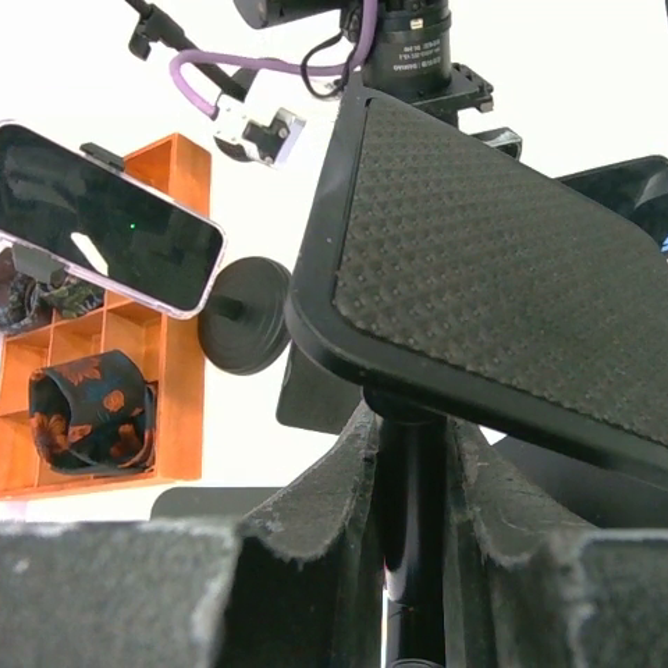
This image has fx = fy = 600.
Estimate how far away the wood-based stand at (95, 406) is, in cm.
60.0
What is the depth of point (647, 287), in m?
0.10
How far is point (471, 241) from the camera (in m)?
0.08
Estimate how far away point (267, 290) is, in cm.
54.6
